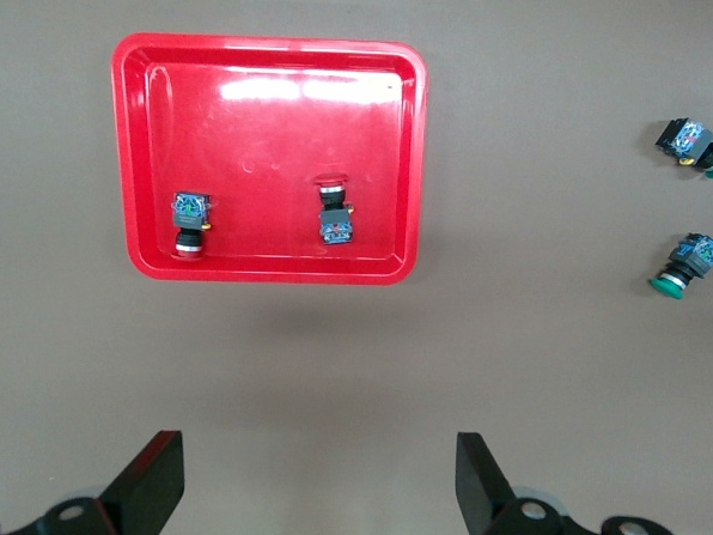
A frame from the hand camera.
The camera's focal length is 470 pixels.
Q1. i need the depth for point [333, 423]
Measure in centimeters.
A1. About 61.9 centimeters

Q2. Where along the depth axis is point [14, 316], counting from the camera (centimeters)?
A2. About 56.6 centimeters

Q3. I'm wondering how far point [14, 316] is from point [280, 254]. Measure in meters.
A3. About 0.342 meters

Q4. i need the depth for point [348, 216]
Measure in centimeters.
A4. About 52.5 centimeters

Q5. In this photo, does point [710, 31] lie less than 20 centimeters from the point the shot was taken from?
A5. No

